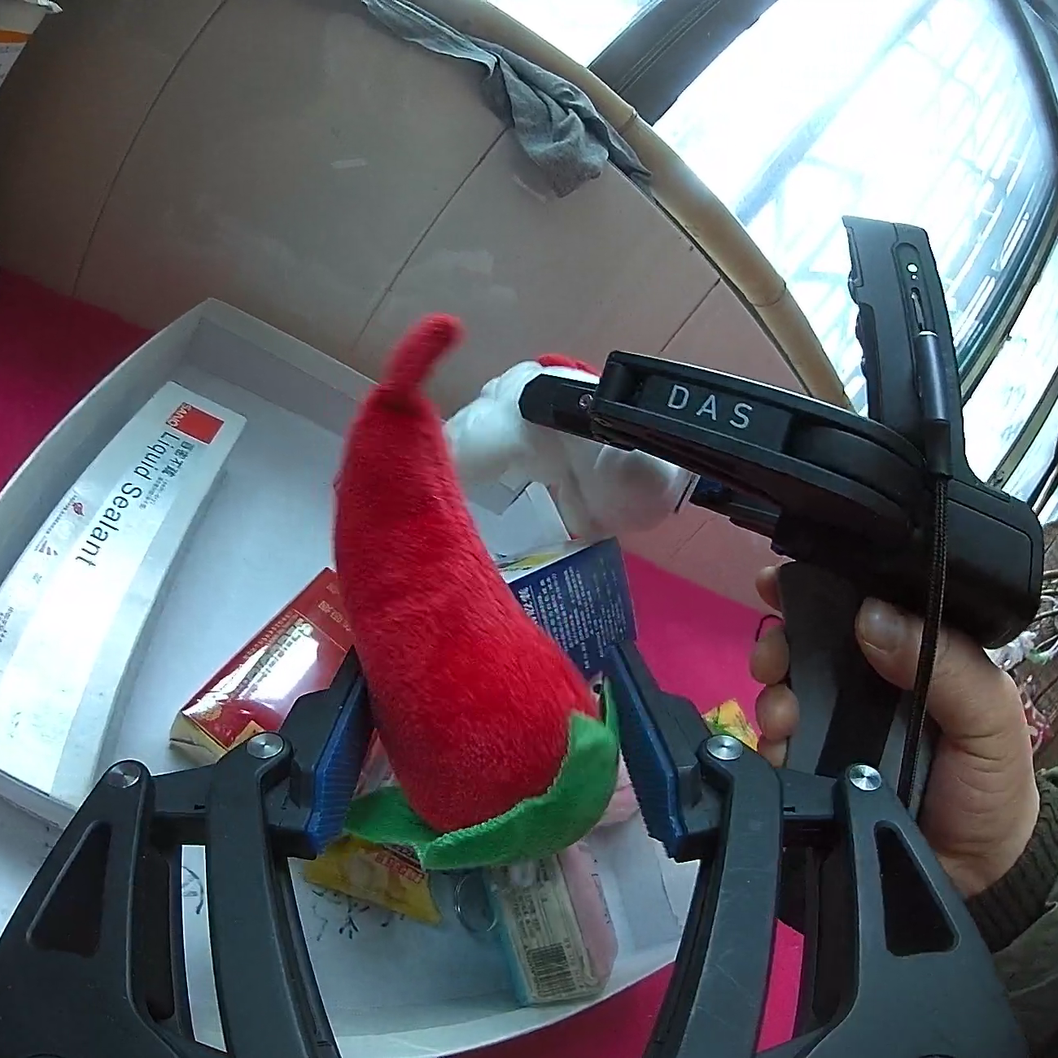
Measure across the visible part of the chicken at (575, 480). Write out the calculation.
Actual size ≈ 8.4 cm
Opposite edges: (485, 385), (626, 533)
Size in the image = √((626 - 485)² + (533 - 385)²) = 204 px
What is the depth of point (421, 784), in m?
0.087
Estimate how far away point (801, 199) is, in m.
0.496
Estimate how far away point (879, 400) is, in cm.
9.3
